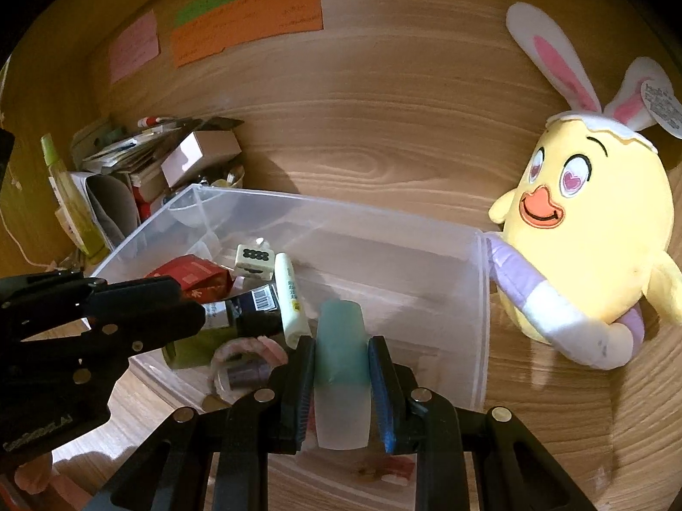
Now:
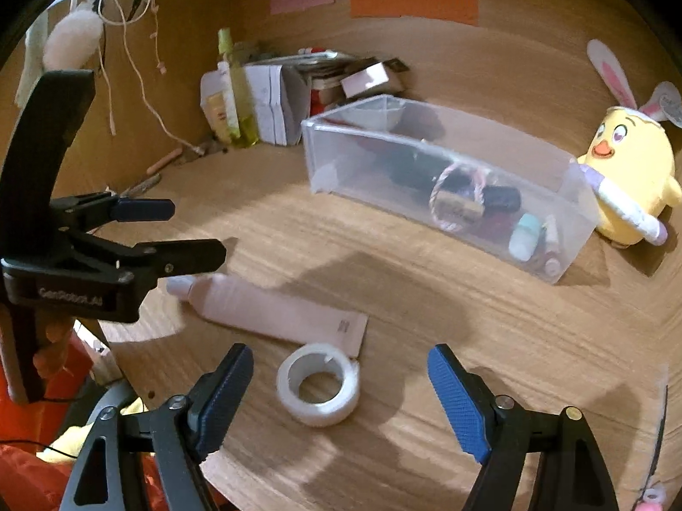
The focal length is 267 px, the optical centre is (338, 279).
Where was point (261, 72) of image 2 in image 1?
[78, 182]
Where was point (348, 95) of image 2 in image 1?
[170, 185]
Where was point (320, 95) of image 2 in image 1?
[141, 193]
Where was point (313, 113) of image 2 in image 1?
[141, 215]
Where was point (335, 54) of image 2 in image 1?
[138, 140]
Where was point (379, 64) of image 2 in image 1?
[192, 135]
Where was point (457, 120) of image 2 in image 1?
[279, 208]
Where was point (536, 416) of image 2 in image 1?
on the gripper
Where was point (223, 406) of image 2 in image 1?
on the gripper
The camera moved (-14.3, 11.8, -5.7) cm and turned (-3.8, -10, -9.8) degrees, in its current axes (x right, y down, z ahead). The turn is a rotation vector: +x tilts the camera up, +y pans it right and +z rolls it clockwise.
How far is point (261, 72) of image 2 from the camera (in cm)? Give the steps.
Match in image 1: (78, 182)
Lens distortion: too large to triangulate
Depth by eye ~ 28.6 cm
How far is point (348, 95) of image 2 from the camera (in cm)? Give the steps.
Match in image 1: (170, 185)
Lens distortion: too large to triangulate
Depth by eye ~ 33.0 cm
